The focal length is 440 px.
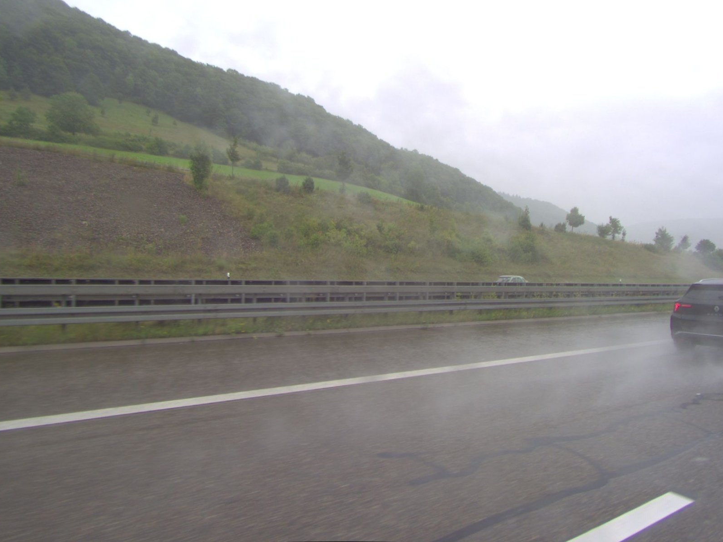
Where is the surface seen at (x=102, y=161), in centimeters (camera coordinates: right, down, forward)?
(-2642, -1070, 4445)

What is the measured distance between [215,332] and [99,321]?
2.34 metres

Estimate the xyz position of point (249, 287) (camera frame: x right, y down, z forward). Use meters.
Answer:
(-2.73, 0.37, 10.67)

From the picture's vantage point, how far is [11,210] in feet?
102

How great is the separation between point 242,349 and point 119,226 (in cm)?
2862

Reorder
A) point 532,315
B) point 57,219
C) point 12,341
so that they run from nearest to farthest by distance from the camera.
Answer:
1. point 12,341
2. point 532,315
3. point 57,219

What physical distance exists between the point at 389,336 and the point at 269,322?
3705 mm

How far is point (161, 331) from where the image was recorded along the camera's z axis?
30.9ft

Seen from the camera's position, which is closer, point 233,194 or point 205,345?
point 205,345

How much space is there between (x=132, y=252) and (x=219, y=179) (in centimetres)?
2022

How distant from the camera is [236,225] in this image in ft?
132

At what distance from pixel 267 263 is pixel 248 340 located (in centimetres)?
2543

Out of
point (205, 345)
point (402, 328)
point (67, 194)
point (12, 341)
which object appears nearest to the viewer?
point (12, 341)

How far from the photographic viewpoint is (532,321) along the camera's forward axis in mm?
16065

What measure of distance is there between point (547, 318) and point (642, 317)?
8924mm

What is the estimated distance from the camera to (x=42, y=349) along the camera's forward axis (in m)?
8.18

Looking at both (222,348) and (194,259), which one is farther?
(194,259)

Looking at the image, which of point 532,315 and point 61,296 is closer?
point 61,296

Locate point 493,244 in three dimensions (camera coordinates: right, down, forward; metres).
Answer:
(16.28, -3.17, 55.92)

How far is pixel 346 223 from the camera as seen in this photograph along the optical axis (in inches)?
1813

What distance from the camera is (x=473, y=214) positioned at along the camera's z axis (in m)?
68.6

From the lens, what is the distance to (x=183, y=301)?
11.3 m

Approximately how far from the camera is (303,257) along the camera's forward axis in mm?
37702
